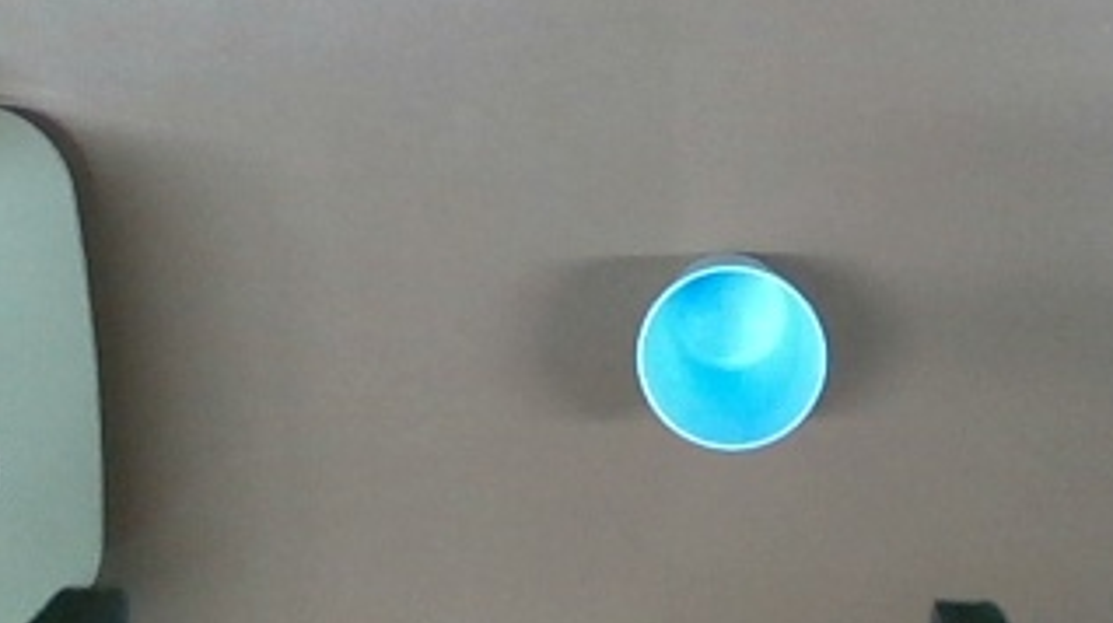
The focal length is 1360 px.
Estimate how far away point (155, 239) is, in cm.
63.9
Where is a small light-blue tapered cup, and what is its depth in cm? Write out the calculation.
Location: (733, 358)
Edge pixels: (676, 432), (788, 284)
Apparent span = sqrt((788 - 676)^2 + (432 - 284)^2) = 186 px
Real span ≈ 8.5 cm
Depth = focal length * real span / apparent span = 1360 * 8.5 / 186 = 62.2 cm
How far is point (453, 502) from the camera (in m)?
0.651
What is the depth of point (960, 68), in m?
0.620
